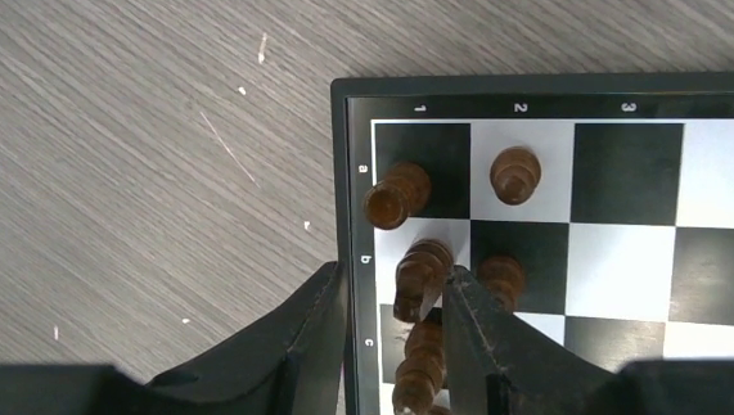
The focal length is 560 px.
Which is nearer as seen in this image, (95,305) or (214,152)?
(214,152)

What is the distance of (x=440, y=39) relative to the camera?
0.187m

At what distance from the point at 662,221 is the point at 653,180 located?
0.043 feet

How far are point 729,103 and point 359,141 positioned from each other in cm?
11.2

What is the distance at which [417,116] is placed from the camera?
0.586ft

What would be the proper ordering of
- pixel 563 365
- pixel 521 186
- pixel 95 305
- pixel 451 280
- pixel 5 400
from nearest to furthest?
1. pixel 5 400
2. pixel 563 365
3. pixel 451 280
4. pixel 521 186
5. pixel 95 305

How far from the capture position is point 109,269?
0.809 feet

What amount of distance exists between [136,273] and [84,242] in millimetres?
28

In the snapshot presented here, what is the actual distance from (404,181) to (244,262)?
0.089 metres

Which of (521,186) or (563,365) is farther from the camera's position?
(521,186)

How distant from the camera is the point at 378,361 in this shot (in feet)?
0.665

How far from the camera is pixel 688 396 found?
0.031 meters

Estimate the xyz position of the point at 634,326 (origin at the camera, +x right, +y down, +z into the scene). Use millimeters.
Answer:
(87, 39, 174)

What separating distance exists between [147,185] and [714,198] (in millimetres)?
206

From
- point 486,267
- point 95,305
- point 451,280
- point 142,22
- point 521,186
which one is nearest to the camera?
point 451,280

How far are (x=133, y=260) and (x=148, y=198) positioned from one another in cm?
2.9

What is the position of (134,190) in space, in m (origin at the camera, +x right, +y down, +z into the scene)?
(-0.095, -0.007, 0.234)

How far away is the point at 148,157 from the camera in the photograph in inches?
8.99

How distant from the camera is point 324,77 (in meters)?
0.201

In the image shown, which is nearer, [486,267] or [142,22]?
[486,267]

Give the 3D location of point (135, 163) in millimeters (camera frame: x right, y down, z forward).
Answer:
(-93, -18, 231)

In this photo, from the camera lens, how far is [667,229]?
0.165 meters

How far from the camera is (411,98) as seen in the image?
0.178m
